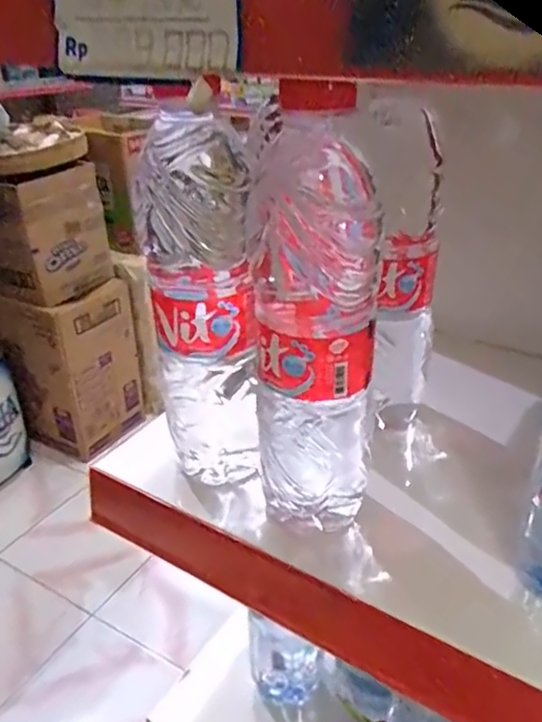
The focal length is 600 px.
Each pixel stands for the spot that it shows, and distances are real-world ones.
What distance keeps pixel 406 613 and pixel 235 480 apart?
5.04 inches

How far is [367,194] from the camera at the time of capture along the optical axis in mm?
251

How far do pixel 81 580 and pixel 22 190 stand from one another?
787 mm

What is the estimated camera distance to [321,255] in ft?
0.836

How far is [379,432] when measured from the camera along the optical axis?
0.410 m

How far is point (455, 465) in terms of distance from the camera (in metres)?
0.377

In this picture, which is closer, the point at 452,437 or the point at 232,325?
the point at 232,325

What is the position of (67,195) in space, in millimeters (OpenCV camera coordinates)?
(-426, -348, 1276)

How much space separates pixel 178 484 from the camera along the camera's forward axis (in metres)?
0.364

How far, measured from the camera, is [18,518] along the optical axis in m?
1.422

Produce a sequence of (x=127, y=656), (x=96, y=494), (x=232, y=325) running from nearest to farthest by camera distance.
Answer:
1. (x=232, y=325)
2. (x=96, y=494)
3. (x=127, y=656)

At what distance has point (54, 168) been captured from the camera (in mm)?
1268

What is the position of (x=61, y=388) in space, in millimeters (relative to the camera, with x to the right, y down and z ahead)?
(-518, 69, 1507)

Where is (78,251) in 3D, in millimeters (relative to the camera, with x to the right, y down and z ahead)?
(-449, -256, 1418)

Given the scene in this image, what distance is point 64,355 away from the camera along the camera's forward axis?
147.8cm

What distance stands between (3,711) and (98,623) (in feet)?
0.657

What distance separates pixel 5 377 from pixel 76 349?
17.1 cm

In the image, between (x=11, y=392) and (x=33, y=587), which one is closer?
(x=33, y=587)

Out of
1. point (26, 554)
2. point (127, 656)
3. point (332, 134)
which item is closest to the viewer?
point (332, 134)

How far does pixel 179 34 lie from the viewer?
209 millimetres

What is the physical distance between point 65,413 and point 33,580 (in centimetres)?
43.9

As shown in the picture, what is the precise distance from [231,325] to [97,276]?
119.5 cm

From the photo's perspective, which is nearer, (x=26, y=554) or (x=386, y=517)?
(x=386, y=517)
